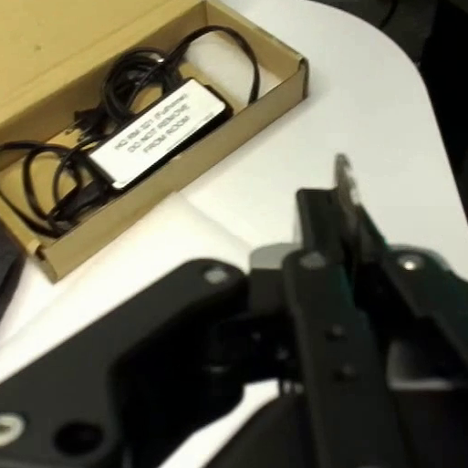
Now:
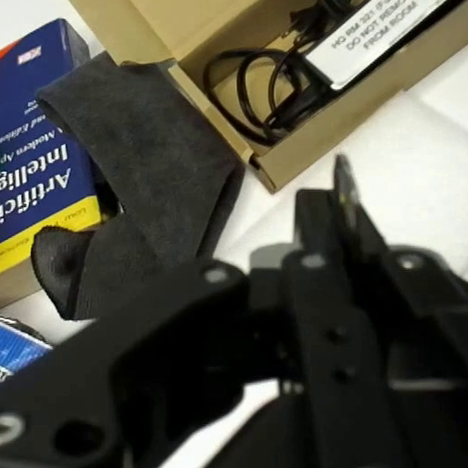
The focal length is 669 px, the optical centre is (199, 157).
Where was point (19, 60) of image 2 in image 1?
out of view
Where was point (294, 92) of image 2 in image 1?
[76, 187]
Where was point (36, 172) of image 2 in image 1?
out of view
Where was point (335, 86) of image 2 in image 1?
[117, 184]
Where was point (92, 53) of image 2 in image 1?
out of view
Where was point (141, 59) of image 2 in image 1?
out of view
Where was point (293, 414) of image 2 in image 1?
on the gripper
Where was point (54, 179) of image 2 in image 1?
out of view
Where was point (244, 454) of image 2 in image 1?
on the gripper
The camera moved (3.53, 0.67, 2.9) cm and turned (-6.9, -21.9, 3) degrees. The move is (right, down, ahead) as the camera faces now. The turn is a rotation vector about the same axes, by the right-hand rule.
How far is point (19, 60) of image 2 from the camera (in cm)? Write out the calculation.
In image 1: out of view, so can't triangulate
Depth ≈ 60.3 cm
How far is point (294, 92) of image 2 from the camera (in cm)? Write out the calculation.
In image 1: (76, 187)
Lens distortion: small
Corrected for the turn = (76, 187) rotated by (6.9, 21.9, -3) degrees = (335, 105)
Disparity in x = 335 − 294 = 41 px
Pixels from centre = 335 − 199 = 136 px
Depth = (focal length × move right − pixels from centre × move ahead) / disparity = (669 × 3.53 − 136 × 2.9) / 41 = (2361.57 − 394.4) / 41 = 1967.17 / 41 = 48.0 cm
